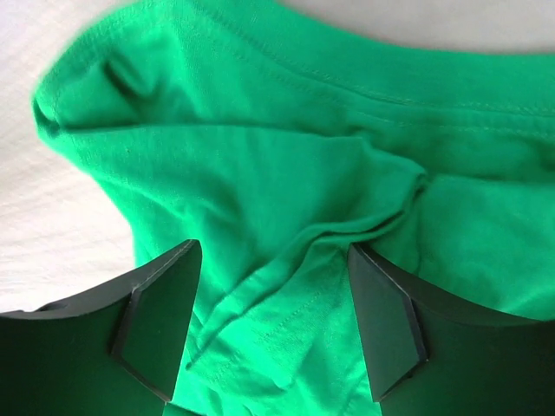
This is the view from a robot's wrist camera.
[request] Pick the farther one: the surface at [4, 165] or the surface at [514, 297].
[reply] the surface at [4, 165]
[request] How much farther off is the surface at [175, 272] than the surface at [138, 339]? Say it as you would aloud.
[reply] three centimetres
[request] How do the surface at [541, 250] and the surface at [62, 258] compare, which is closer to the camera?
[reply] the surface at [541, 250]
[request] Where along the depth axis is the surface at [140, 61], counting from the camera? Say it as you would aloud.
[reply] sixteen centimetres
[request] Not the pixel distance, the real one: how far is the surface at [138, 339] from the surface at [514, 297]? Say it as you would aloud.
[reply] thirteen centimetres
